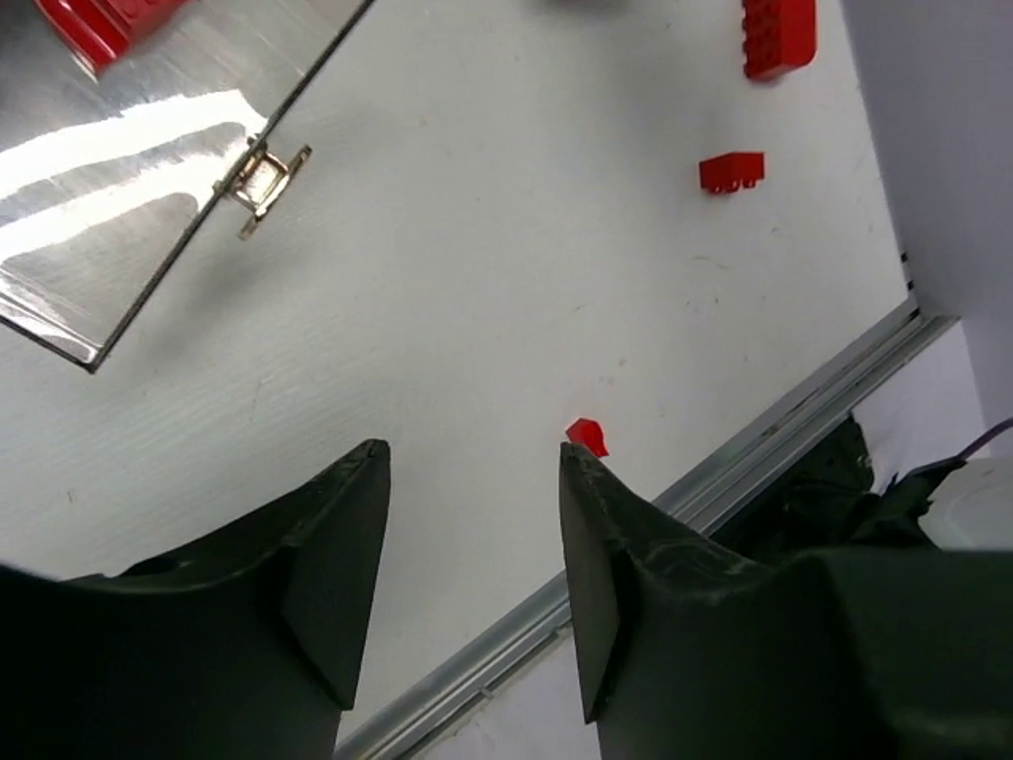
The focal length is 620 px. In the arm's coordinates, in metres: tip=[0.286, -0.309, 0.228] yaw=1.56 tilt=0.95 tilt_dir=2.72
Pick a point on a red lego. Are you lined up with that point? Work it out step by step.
Red lego: pixel (779, 27)
Spot straight below the gripper: (296, 402)
Gap right in the picture ≈ 0.324 m
Gap up in the picture ≈ 0.260 m
Picture right, in the arm's axes = (cos(yaw), sin(yaw)) = (cos(1.56), sin(1.56)) = (0.011, 1.000)
Picture up, in the arm's axes = (-sin(yaw), cos(yaw)) = (-1.000, 0.011)
Move = gap right · picture right + gap up · picture up = 0.324 · (0.011, 1.000) + 0.260 · (-1.000, 0.011) = (-0.256, 0.327) m
New position = tip + move = (0.286, -0.309) + (-0.256, 0.327) = (0.030, 0.018) m
Length of the move = √((-0.256)² + 0.327²) = 0.415 m
Lined up (within 0.02 m)? 0.415 ≥ 0.02, so no
